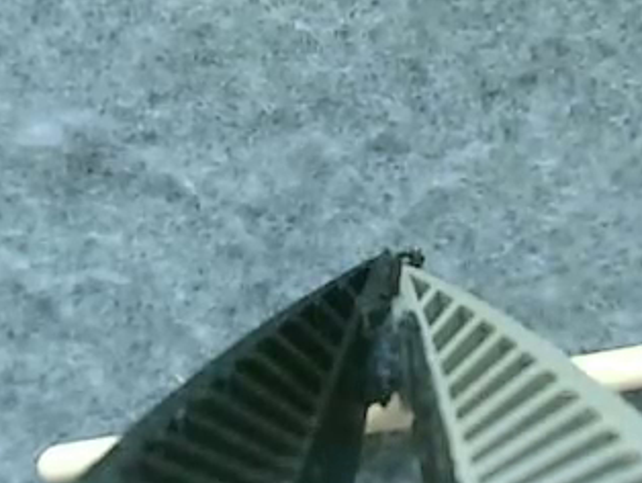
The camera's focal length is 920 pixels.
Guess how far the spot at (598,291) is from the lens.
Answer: Depth: 12.8cm.
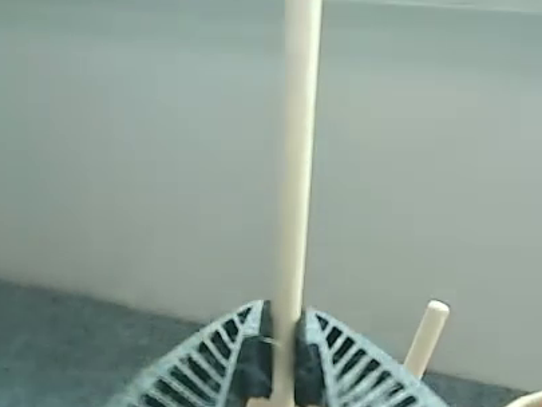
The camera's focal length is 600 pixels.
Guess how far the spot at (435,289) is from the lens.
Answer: Depth: 39.9cm.
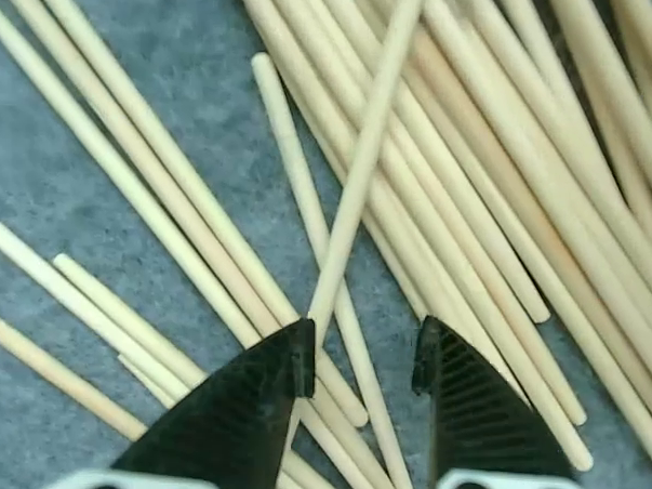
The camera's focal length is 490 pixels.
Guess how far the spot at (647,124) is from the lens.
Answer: Depth: 10.8cm.
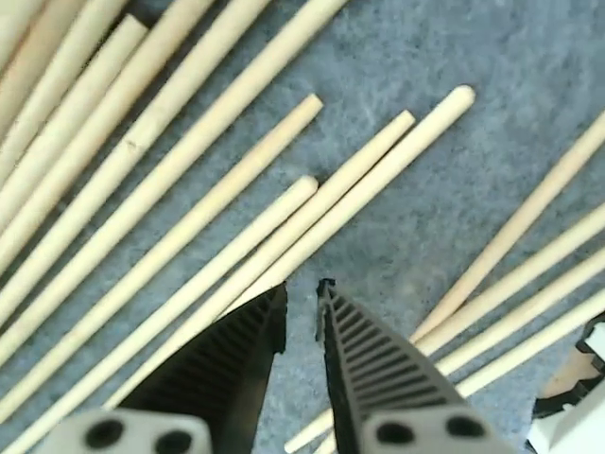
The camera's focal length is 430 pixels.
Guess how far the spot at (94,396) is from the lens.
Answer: Depth: 14.6cm.
